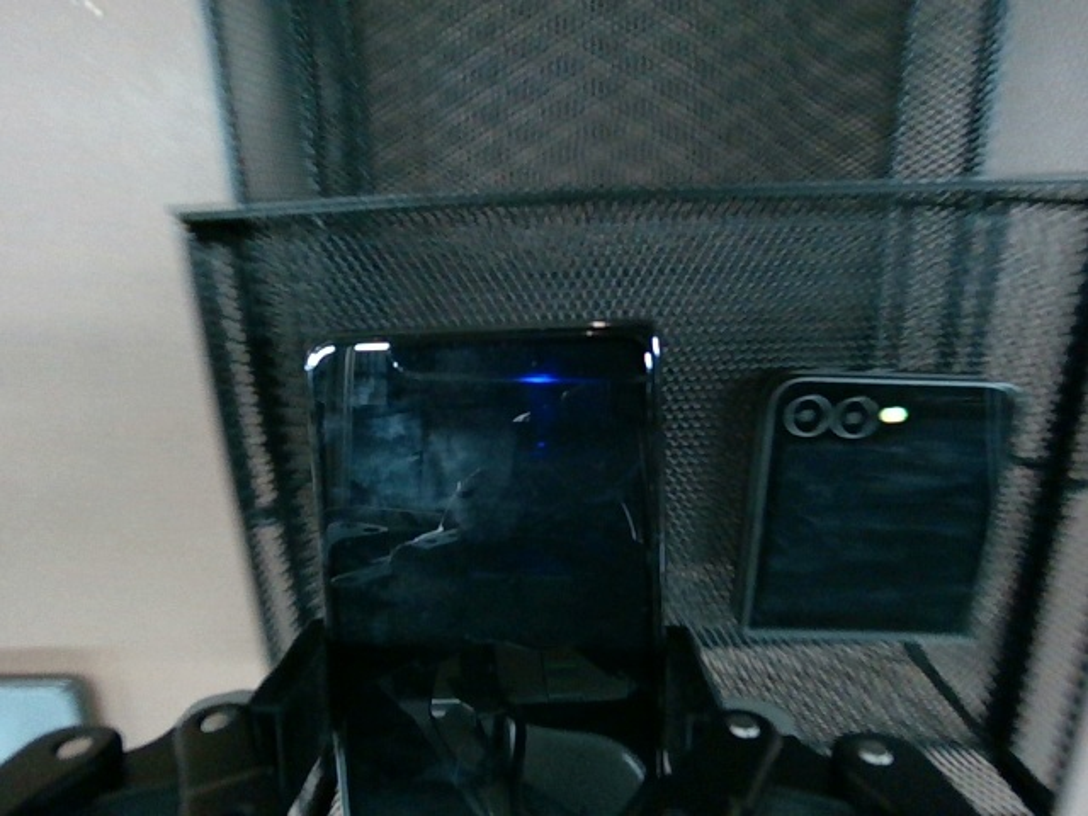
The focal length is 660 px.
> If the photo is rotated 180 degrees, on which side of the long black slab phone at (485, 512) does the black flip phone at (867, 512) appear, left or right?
left
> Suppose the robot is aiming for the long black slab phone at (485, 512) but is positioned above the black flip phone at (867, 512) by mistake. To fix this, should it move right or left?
left
